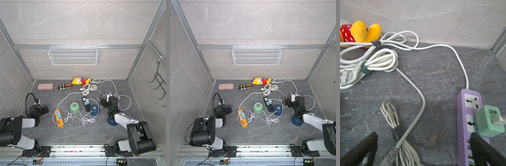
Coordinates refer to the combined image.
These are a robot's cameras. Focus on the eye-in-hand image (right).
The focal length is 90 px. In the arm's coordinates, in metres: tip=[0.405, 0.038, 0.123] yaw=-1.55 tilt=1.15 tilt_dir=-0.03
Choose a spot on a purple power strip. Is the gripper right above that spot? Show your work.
Purple power strip: at (466, 111)
Where the gripper would land: (420, 149)
Error right in the picture ≈ 0.097 m
Error up in the picture ≈ 0.063 m
Picture right, in the arm's axes = (cos(yaw), sin(yaw)) = (cos(-1.55), sin(-1.55)) = (0.021, -1.000)
Picture up, in the arm's axes = (-sin(yaw), cos(yaw)) = (1.000, 0.021)
Move = error right * picture right + error up * picture up = 0.097 * (0.021, -1.000) + 0.063 * (1.000, 0.021) = (0.065, -0.096) m
Goal = tip + move = (0.405, 0.038) + (0.065, -0.096) = (0.470, -0.058) m
Distance to move = sqrt(0.065^2 + (-0.096)^2) = 0.116 m
Lined up (within 0.02 m)? 0.116 >= 0.02, so no
